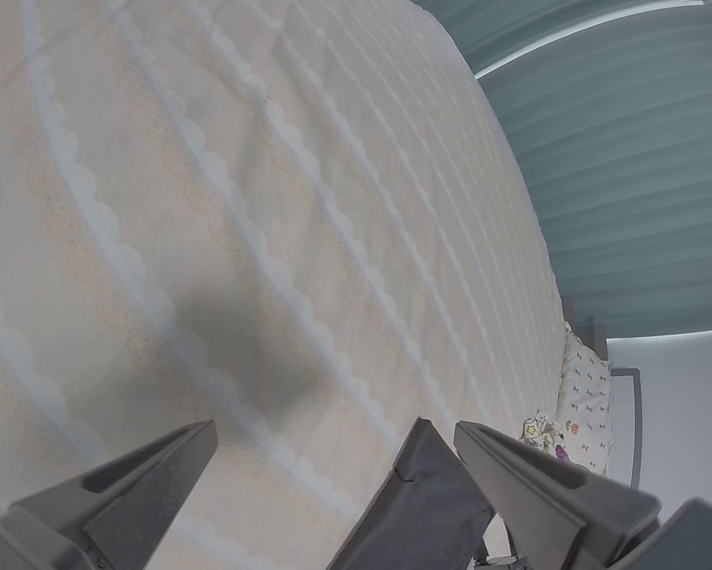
[request] Quick one: point x=441, y=88 nearer the lens than point x=199, y=392?
[reply] No
[request] How far into the scene is point x=209, y=259, counting from the camera? (Unit: millimetres) Answer in a sentence.
[reply] Measured from the camera, point x=209, y=259 is 138 millimetres away.
[request] How far from point x=568, y=286 is point x=441, y=88? (Unit: millimetres) Answer in a sentence.
[reply] As the crow flies, point x=441, y=88 to point x=568, y=286 is 1554 millimetres.
[request] What's the camera depth reading for point x=352, y=314? (Unit: millimetres) Answer in a sentence.
[reply] The distance between the lens and point x=352, y=314 is 208 millimetres.
[request] what is distance of point x=496, y=355 to the camera
(Unit: millimetres) Answer in a sentence.
[reply] The distance between the lens and point x=496, y=355 is 419 millimetres.
[request] What is the depth value of point x=247, y=111? (Unit: millimetres) Answer in a sentence.
[reply] In camera coordinates, point x=247, y=111 has a depth of 168 millimetres.
[request] What's the range from the camera to point x=568, y=286? (Unit: millimetres) Answer in a sentence.
[reply] The camera sees point x=568, y=286 at a depth of 1419 millimetres.
